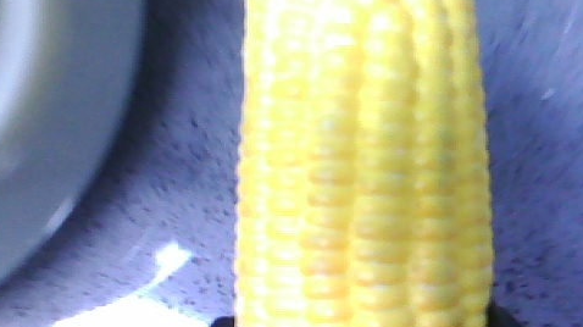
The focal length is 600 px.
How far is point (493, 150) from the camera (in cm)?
22.9
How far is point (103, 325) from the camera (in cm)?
22.9
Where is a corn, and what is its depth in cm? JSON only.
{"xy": [362, 266], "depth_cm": 8.8}
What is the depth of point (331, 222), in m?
0.09
